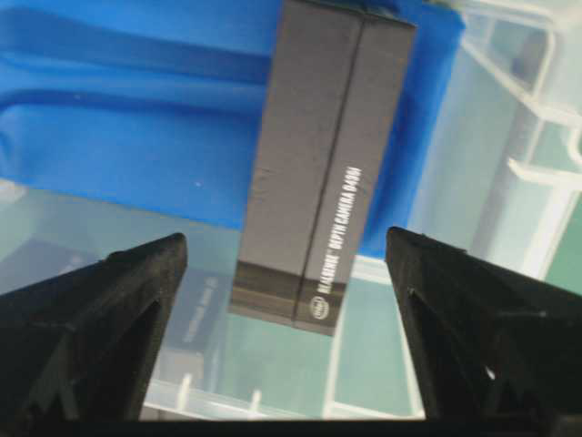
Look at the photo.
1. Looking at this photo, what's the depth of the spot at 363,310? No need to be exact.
341 mm.
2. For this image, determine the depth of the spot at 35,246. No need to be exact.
393 mm.
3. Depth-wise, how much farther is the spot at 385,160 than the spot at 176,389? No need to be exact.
77 mm.
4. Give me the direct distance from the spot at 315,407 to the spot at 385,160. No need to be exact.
143 mm.
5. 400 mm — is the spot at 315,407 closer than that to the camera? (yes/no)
Yes.
